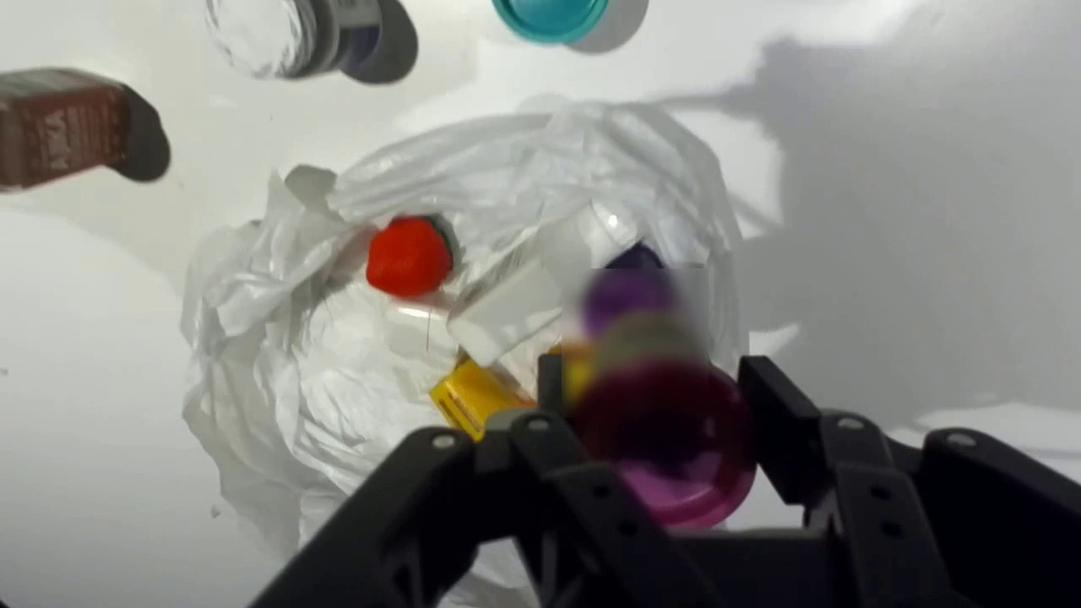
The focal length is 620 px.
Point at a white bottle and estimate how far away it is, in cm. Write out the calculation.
Location: (504, 309)
Endpoints: (462, 346), (616, 214)
Span in pixels = √((616 - 462)² + (346 - 214)²) = 203 px
Physical span ≈ 10.5 cm
Distance = focal length · physical span / span in pixels = 620 · 10.5 / 203 = 32.1 cm
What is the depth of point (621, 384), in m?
0.150
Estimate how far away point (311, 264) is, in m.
0.315
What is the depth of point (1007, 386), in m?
0.366
